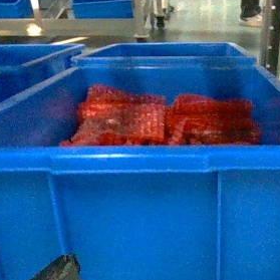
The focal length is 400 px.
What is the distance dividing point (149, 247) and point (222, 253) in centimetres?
6.3

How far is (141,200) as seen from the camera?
12.95 inches

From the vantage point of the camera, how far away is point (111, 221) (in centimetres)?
34.0

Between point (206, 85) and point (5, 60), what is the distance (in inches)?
27.94

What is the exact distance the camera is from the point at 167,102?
778 mm

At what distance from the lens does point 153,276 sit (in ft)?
1.17

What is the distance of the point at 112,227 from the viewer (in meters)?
0.34

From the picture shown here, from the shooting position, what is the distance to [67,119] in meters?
0.68

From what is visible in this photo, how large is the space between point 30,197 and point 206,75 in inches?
19.70

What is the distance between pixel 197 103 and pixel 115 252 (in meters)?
0.38

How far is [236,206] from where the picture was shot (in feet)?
1.06

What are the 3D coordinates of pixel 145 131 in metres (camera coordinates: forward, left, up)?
(0.623, -0.010, 0.013)

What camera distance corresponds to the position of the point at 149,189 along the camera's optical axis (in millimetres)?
324

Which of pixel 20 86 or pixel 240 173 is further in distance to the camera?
pixel 20 86

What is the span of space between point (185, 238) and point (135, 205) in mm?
53

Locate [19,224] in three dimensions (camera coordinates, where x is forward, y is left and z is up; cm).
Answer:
(35.2, 10.0, -7.1)

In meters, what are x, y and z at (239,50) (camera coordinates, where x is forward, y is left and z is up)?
(0.944, -0.233, 0.210)

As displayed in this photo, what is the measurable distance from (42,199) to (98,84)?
0.45m

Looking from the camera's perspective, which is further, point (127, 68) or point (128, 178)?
point (127, 68)

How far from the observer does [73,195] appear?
0.33m

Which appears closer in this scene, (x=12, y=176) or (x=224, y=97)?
(x=12, y=176)
